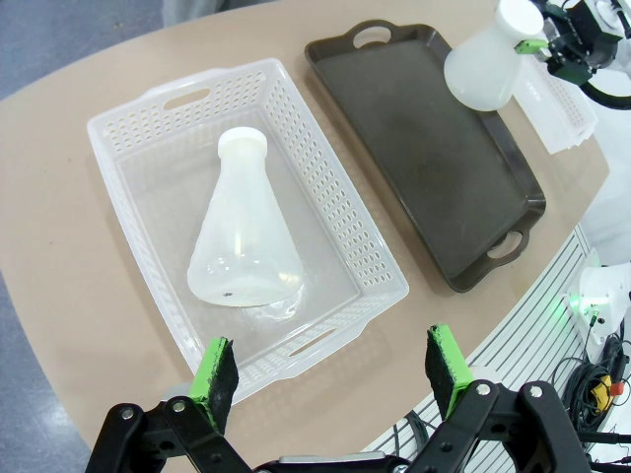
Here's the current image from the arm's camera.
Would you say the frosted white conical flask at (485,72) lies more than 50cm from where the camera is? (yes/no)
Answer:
no
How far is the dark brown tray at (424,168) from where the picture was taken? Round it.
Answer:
47cm
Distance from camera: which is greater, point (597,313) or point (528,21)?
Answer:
point (597,313)
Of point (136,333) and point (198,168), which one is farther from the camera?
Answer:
point (198,168)
